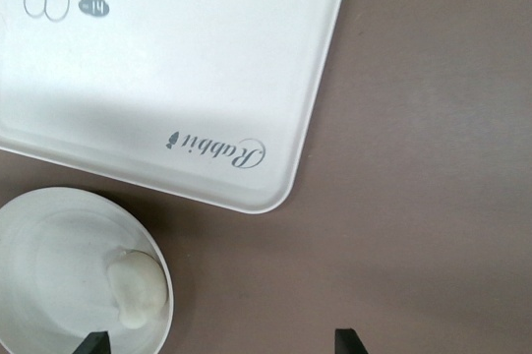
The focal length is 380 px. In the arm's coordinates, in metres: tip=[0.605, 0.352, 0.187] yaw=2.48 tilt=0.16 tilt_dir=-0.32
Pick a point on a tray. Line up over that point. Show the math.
Tray: pixel (165, 76)
Going straight down, the gripper lands at: (266, 228)
Error right in the picture: about -0.086 m
Error up in the picture: about 0.136 m
Picture right, in the arm's axes = (cos(yaw), sin(yaw)) = (cos(2.48), sin(2.48)) = (-0.789, 0.614)
Picture up, in the arm's axes = (-sin(yaw), cos(yaw)) = (-0.614, -0.789)
Move = error right * picture right + error up * picture up = -0.086 * (-0.789, 0.614) + 0.136 * (-0.614, -0.789) = (-0.016, -0.160) m
Target = tip + move = (0.605, 0.352) + (-0.016, -0.160) = (0.589, 0.192) m
Length of the move = sqrt((-0.016)^2 + (-0.160)^2) = 0.161 m
Lined up already (within 0.02 m)? 0.161 >= 0.02, so no
